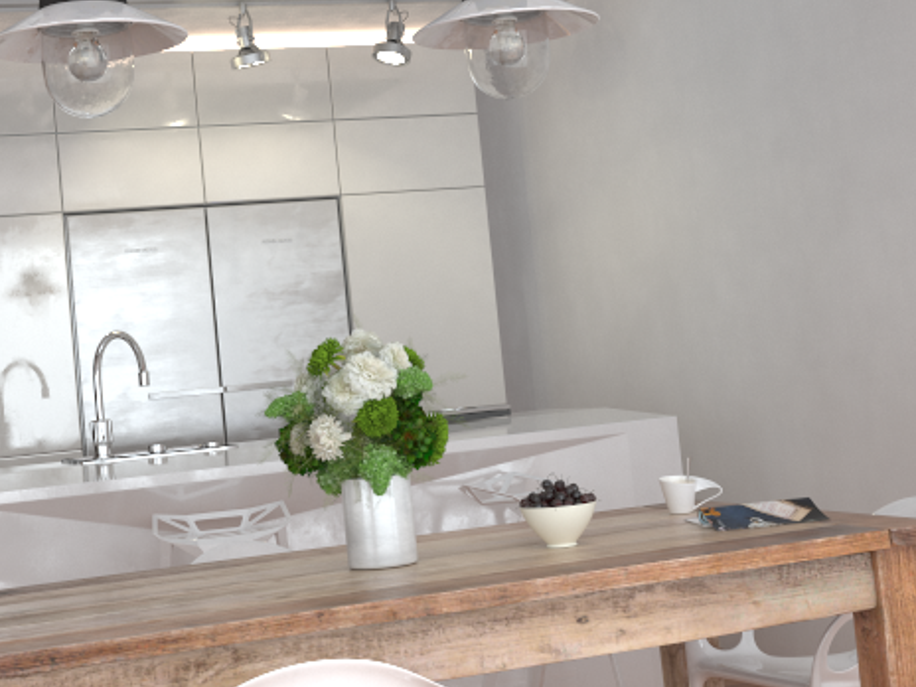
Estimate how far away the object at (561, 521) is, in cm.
331.4
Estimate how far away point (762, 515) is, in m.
3.423
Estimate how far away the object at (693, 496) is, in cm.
372.9
